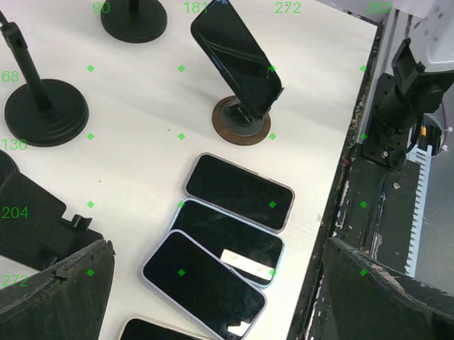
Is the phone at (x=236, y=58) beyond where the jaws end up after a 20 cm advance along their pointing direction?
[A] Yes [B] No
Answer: [A] Yes
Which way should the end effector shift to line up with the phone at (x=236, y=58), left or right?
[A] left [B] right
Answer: [B] right
